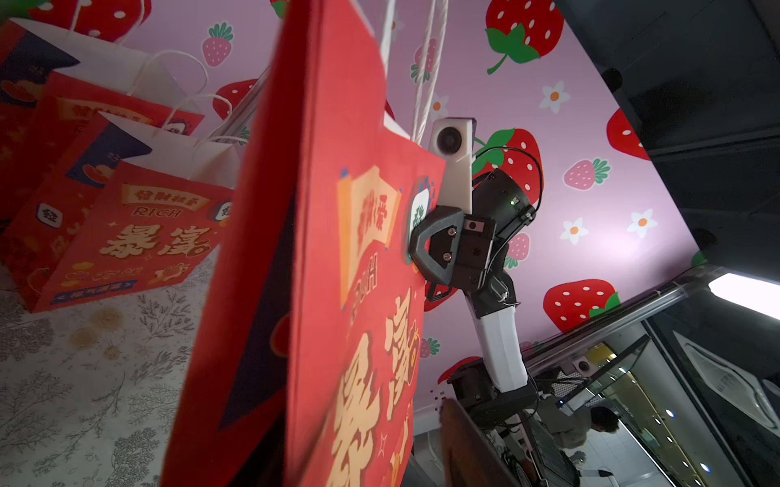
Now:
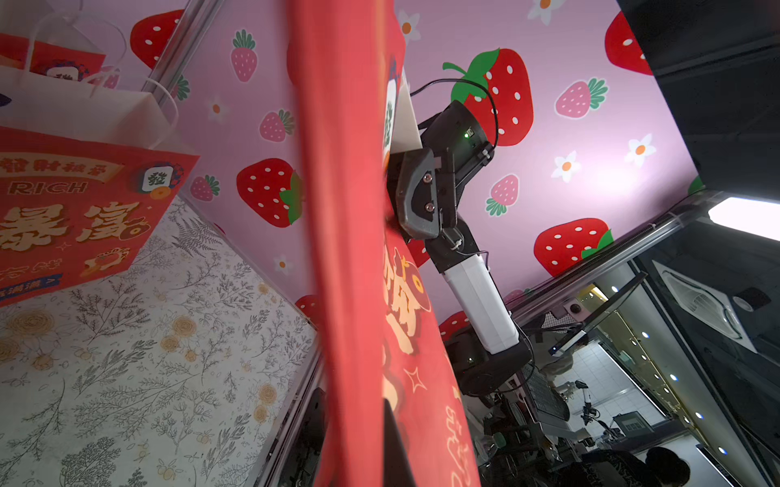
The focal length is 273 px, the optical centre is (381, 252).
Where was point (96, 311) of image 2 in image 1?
[154, 315]
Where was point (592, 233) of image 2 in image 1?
[600, 293]
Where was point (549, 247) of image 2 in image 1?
[557, 303]
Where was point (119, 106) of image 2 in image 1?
[212, 154]
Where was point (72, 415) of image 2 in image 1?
[127, 403]
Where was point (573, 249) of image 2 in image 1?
[581, 307]
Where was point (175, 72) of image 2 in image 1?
[241, 123]
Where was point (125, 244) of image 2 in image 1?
[188, 260]
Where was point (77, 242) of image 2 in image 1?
[158, 255]
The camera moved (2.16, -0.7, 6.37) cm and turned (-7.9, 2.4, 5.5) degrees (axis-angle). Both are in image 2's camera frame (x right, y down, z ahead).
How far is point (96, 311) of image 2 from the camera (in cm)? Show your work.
Same point in image 1: (154, 315)
Lens distortion: small
Without the rotation = (154, 315) rotated by (7.9, -2.4, -5.5) degrees = (146, 300)
Disparity in x = 146 - 96 = 50 px
Pixels from centre = 146 - 381 = -235 px
Depth = (focal length * move right - pixels from centre * move ahead) / disparity = (273 * 2.16 - (-235) * 6.37) / 50 = (589.68 - (-1496.95)) / 50 = 2086.63 / 50 = 41.7 cm
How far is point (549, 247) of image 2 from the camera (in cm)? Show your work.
Same point in image 1: (557, 303)
Lens distortion: small
Without the rotation = (557, 303) rotated by (7.9, -2.4, -5.5) degrees = (541, 248)
Disparity in x = 541 - 549 = -8 px, too small to triangulate
Estimated depth: about 65.6 cm
